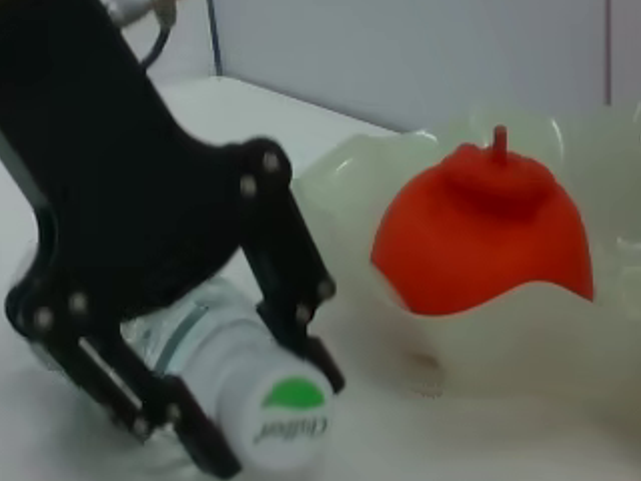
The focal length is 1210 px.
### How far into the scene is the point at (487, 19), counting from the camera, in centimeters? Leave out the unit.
63.9

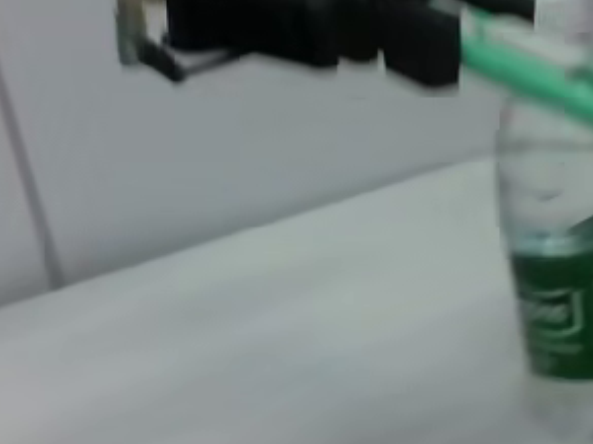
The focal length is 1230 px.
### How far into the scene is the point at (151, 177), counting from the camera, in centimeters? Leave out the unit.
86.4

